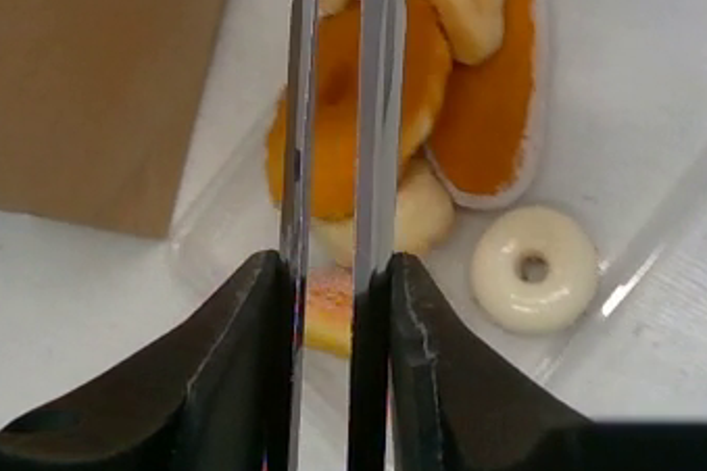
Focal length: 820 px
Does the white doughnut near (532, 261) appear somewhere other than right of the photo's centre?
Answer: no
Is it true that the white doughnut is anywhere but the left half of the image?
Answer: yes
